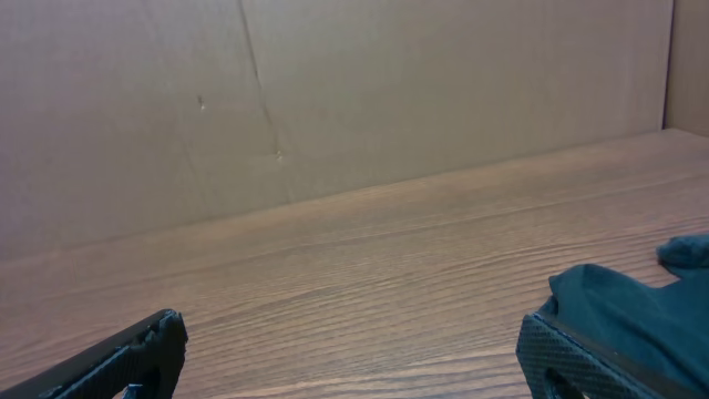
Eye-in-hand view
**For the cloth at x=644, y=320, what's the left/right correction for the gripper?**
right: 211 millimeters

**Given the gripper's current pointing direction, how far ahead of the fingertips is the cloth?**
128 millimeters

